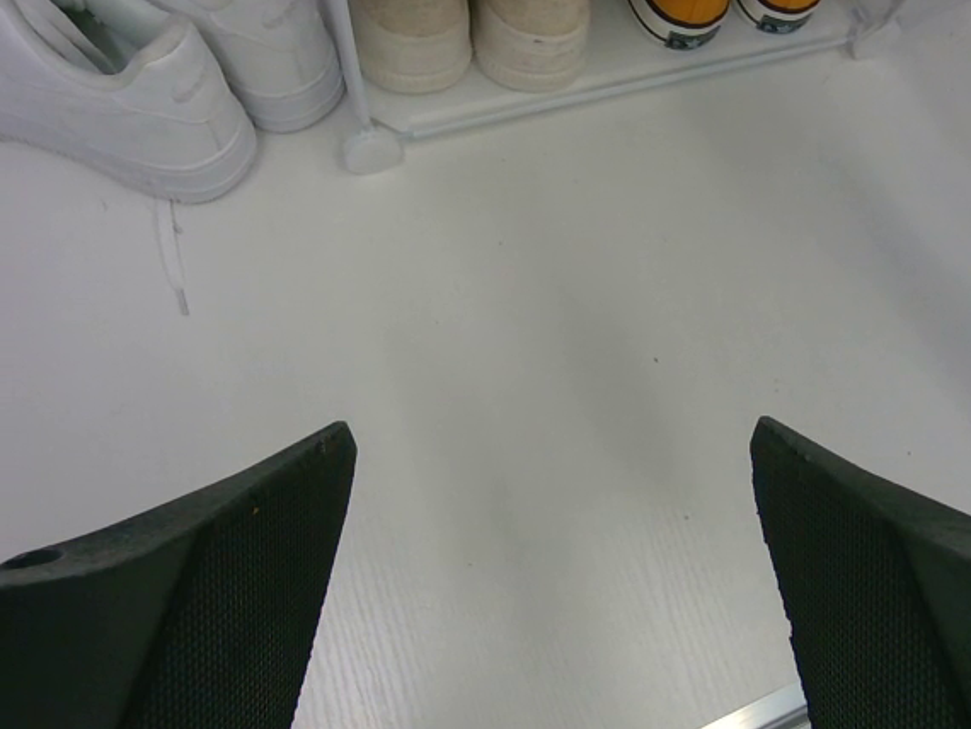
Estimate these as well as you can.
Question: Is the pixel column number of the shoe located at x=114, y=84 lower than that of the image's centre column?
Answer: yes

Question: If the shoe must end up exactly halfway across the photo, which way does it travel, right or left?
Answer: right

